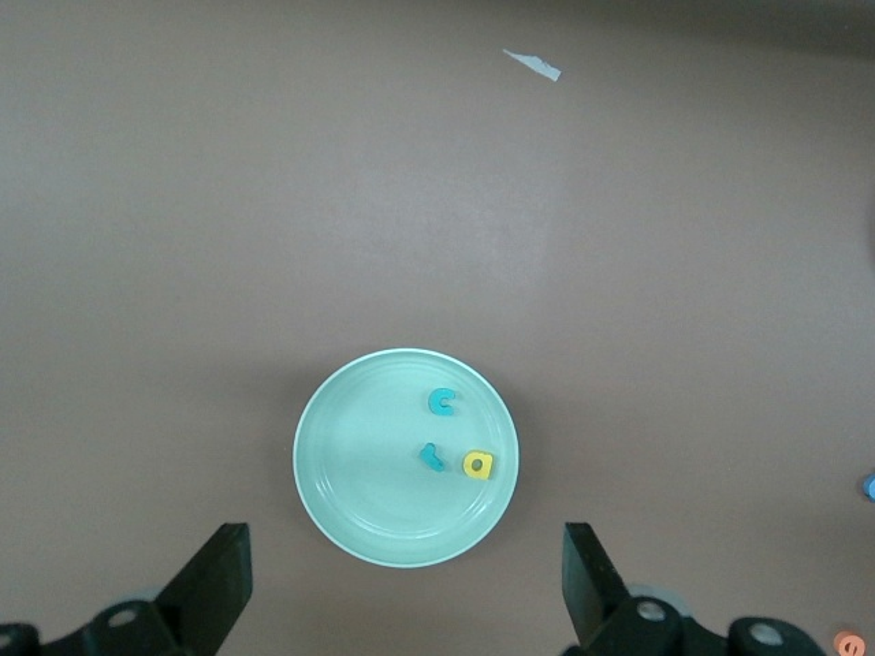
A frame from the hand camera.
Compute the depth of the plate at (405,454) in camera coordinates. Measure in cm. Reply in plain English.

The distance from the camera to the plate at (405,454) is 48.7 centimeters.

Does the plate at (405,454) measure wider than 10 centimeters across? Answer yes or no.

Yes

